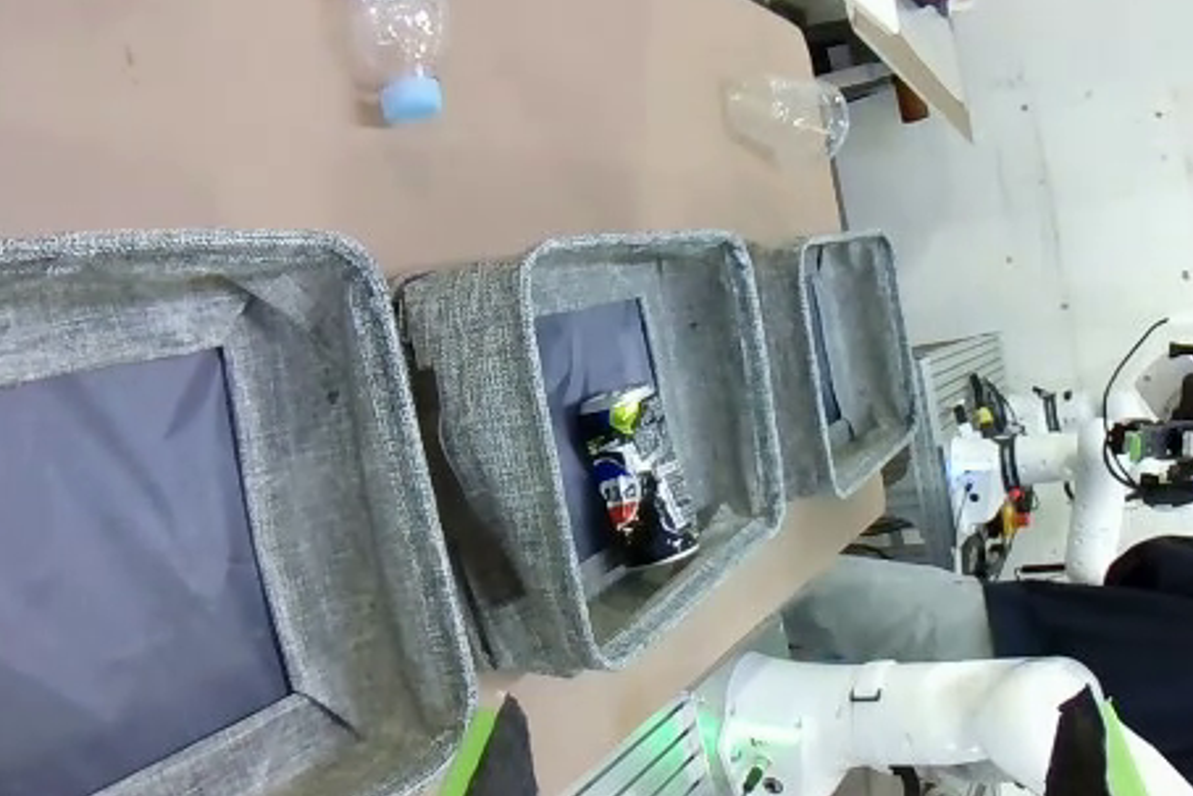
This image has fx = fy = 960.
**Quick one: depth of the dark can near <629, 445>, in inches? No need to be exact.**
About 23 in.

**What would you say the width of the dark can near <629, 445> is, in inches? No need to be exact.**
About 2 in.

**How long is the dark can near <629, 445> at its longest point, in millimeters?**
About 109 mm.

